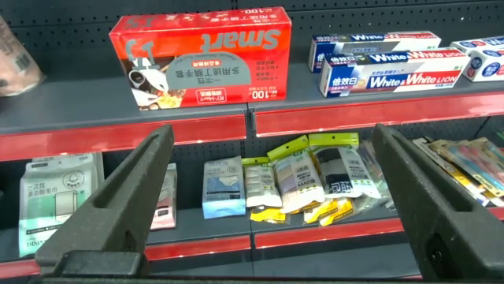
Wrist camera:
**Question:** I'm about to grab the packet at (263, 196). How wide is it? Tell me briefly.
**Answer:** To fit around the packet at (263, 196), the fingers should spread 3.6 inches.

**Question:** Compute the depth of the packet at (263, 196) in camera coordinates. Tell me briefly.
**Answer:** The depth of the packet at (263, 196) is 30.3 inches.

